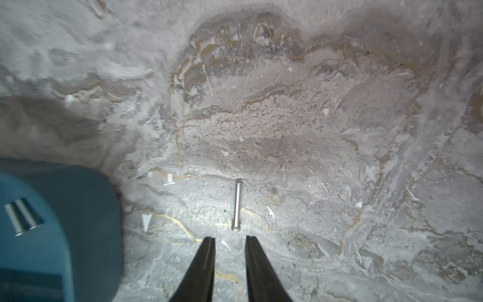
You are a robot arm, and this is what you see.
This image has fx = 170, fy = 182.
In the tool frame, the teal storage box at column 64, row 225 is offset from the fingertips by 10.4 cm to the left, 0.2 cm up and 1.0 cm forward.
